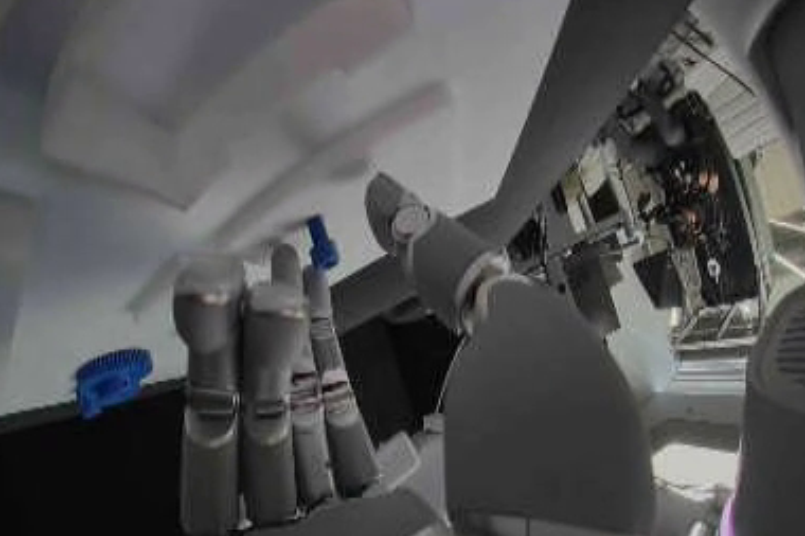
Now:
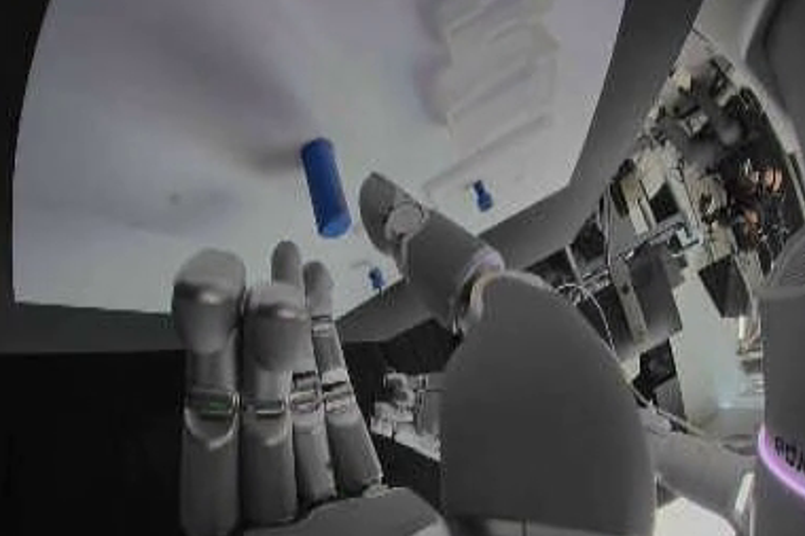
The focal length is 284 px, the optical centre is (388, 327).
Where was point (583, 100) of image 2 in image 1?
[518, 59]
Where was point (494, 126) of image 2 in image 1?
[307, 112]
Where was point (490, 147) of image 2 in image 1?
[318, 154]
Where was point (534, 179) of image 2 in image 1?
[437, 192]
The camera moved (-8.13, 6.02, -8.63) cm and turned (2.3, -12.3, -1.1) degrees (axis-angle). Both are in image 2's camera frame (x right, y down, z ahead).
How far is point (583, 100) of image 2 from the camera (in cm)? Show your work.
Same point in image 1: (518, 59)
Lens distortion: too large to triangulate
Estimated depth ≈ 16.7 cm
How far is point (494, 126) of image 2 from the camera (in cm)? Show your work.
Same point in image 1: (307, 112)
Lens distortion: too large to triangulate
Estimated depth ≈ 17.2 cm
